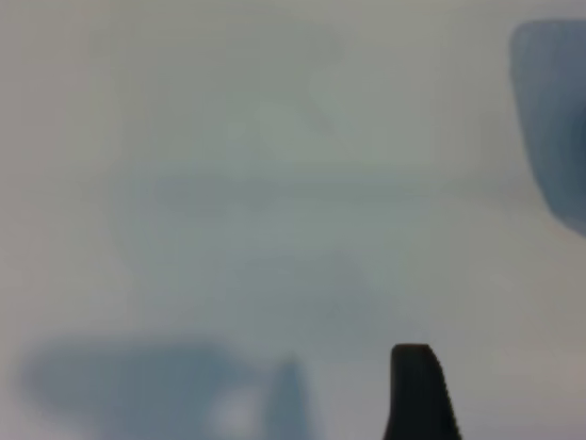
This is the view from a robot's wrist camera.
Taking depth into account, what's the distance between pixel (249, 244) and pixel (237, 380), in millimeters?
71 millimeters
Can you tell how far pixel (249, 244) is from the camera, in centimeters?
29.8 centimeters
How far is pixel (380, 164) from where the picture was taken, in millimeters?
325 millimeters
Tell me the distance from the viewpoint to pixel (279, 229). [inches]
11.9 inches
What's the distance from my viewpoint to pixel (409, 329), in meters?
0.276 meters
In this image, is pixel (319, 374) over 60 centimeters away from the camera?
no
